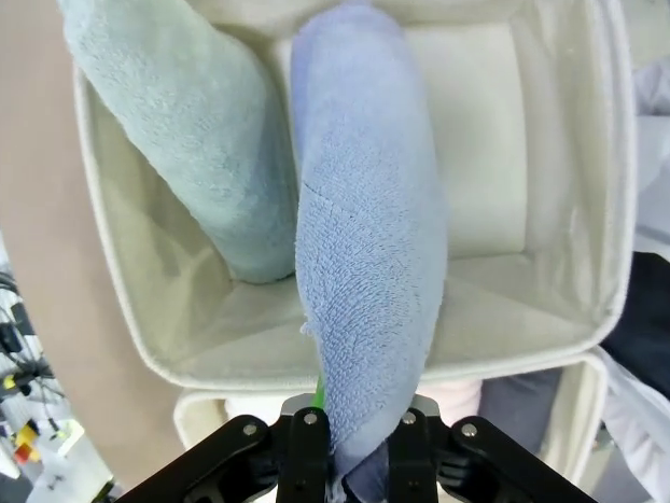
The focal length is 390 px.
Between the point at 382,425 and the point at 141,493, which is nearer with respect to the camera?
the point at 141,493

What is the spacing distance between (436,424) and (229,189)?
0.537 ft

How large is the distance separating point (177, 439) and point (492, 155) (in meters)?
0.466

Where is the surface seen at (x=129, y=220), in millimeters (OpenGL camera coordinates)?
(-119, 19, -206)

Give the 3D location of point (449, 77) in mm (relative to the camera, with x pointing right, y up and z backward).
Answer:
(86, 132, -268)

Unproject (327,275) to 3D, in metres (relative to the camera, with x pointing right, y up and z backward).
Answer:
(-0.002, -0.008, -0.128)

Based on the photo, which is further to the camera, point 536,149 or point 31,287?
point 31,287

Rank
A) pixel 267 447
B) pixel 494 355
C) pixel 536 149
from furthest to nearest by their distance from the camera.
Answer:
pixel 536 149 > pixel 494 355 > pixel 267 447

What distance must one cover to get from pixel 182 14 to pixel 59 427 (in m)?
0.809

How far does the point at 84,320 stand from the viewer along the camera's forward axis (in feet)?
1.223

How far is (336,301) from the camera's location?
0.401ft

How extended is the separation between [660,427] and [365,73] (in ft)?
1.362

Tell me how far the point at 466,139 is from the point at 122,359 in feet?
1.351

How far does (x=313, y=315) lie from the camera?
12.6 centimetres

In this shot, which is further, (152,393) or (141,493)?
(152,393)

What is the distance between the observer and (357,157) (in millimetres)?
147

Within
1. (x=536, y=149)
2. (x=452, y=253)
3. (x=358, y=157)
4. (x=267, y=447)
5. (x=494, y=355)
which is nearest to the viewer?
(x=267, y=447)

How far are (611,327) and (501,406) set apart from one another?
12.9 centimetres

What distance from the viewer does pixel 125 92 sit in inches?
5.26

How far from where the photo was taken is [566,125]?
0.711 ft

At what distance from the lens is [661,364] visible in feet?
0.824

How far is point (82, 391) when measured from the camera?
0.414 meters

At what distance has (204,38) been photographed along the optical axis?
0.162m
